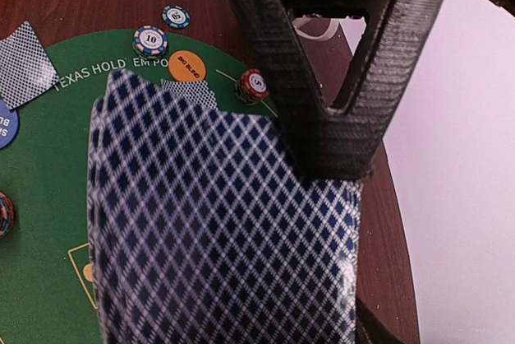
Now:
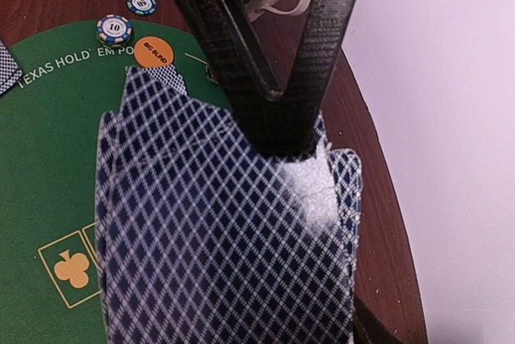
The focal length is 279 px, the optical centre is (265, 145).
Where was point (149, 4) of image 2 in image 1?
[183, 18]
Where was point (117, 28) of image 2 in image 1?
[153, 40]
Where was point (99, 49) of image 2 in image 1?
[135, 59]
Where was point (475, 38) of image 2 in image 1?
[487, 71]
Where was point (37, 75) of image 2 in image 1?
[73, 79]
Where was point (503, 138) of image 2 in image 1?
[507, 168]
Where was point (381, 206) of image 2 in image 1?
[387, 226]
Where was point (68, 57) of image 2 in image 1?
[104, 64]
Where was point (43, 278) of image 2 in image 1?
[71, 279]
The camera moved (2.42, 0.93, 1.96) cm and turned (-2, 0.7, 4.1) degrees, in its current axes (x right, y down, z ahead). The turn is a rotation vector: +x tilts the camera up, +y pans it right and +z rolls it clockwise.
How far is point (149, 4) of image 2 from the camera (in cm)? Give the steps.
Same point in image 1: (183, 18)
Lens distortion: too large to triangulate
Depth ≈ 31.1 cm
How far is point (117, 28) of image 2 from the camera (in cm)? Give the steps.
Same point in image 1: (153, 40)
Lens distortion: too large to triangulate
Depth ≈ 25.9 cm
